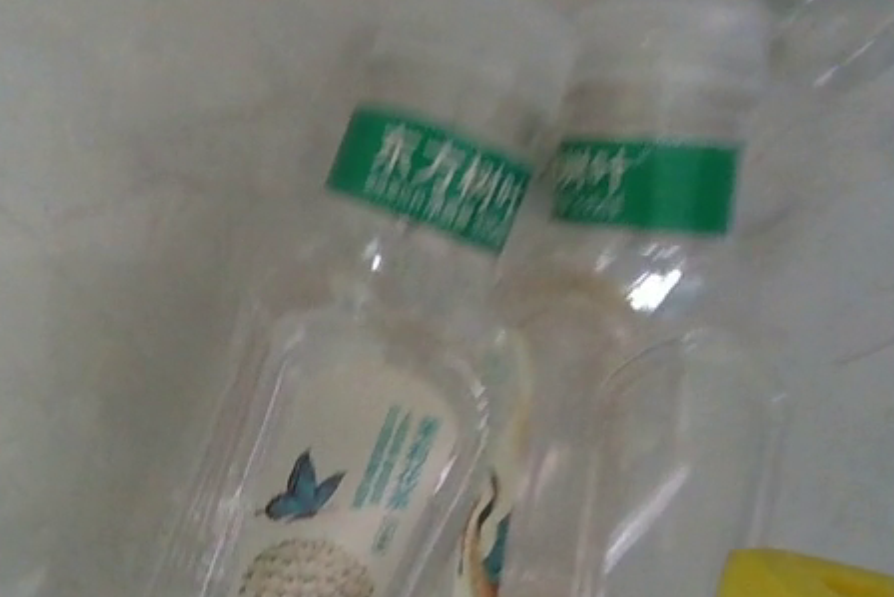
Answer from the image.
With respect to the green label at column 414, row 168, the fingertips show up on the left side of the frame.
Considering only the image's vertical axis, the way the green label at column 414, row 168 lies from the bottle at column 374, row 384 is up.
